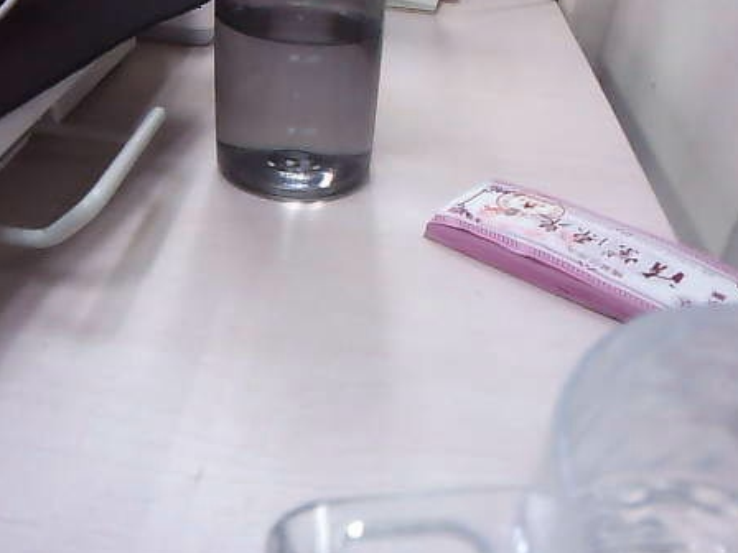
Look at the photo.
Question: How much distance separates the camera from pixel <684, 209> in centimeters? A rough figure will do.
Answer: 41 centimeters.

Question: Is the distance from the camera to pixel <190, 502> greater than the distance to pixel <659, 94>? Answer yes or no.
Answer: No.

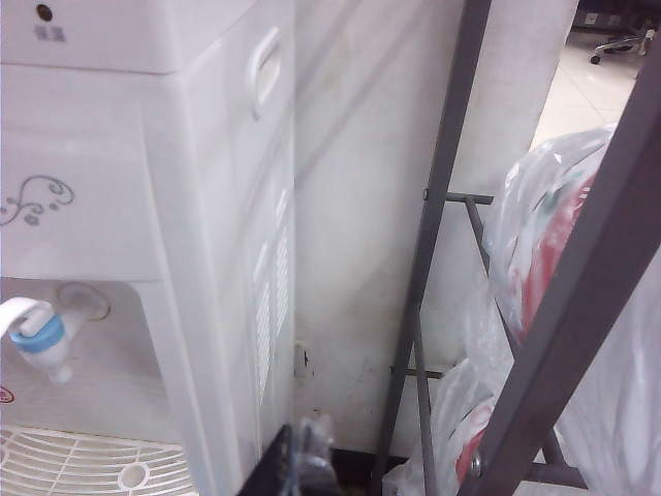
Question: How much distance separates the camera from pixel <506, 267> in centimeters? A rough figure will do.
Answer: 37 centimeters.

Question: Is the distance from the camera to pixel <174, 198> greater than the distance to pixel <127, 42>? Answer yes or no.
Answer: Yes.

